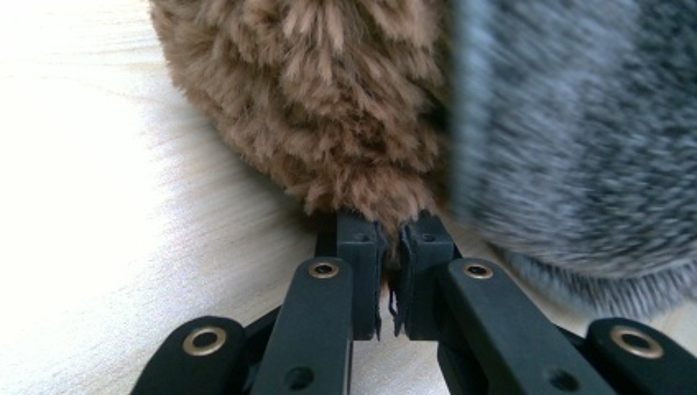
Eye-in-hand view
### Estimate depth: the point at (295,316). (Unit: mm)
roughly 60 mm

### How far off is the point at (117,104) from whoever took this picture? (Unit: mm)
roughly 136 mm

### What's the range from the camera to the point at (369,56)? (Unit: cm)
roughly 7.5 cm

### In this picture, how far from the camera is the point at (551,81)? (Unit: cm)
roughly 8.7 cm

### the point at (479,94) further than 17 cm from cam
nope

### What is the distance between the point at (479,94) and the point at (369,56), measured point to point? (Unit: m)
roughly 0.032 m

